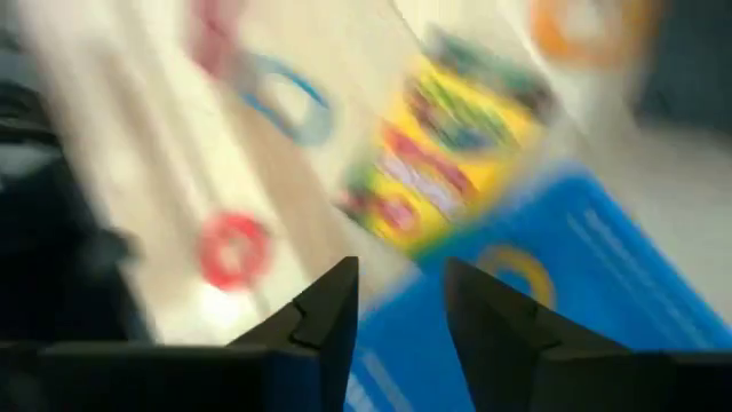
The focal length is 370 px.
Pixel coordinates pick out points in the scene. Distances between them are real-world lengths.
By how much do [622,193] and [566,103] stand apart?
0.05m

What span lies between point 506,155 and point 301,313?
153mm

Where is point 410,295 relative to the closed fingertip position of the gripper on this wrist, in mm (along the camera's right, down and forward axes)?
(15, 32, 105)

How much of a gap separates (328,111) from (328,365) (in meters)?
0.19

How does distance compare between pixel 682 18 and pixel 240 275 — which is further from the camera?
pixel 240 275

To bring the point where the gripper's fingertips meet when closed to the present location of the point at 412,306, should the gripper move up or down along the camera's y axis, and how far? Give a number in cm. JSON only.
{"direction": "down", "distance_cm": 3.8}

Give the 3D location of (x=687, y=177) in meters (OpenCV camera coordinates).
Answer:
(0.151, -0.014, 0.172)

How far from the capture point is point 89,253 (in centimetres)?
29.4

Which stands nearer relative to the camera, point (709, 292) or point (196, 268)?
point (709, 292)

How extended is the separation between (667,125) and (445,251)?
12.1 centimetres

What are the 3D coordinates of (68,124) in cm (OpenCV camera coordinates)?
(-24.9, -7.0, 30.7)

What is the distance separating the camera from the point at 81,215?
0.995ft

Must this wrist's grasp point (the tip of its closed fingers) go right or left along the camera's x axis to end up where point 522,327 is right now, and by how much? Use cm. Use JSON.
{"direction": "right", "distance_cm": 1.6}

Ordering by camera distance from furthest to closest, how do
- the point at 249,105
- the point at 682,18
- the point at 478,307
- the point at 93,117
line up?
the point at 93,117 > the point at 249,105 > the point at 682,18 > the point at 478,307

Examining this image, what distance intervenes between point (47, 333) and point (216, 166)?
222 mm

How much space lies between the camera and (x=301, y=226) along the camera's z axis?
239 millimetres

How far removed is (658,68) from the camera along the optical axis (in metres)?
0.17

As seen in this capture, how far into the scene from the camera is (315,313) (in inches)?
2.72

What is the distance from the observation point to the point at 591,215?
0.516 feet

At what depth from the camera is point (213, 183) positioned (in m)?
0.26

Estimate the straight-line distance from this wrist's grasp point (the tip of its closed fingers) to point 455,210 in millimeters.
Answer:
98

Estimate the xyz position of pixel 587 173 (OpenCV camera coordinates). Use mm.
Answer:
(111, -18, 185)

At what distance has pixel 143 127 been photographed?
0.922ft

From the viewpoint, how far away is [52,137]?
0.30 m

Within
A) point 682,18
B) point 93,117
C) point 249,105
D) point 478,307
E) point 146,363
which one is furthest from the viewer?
point 93,117

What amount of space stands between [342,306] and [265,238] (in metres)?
0.18

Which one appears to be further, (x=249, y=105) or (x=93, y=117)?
(x=93, y=117)
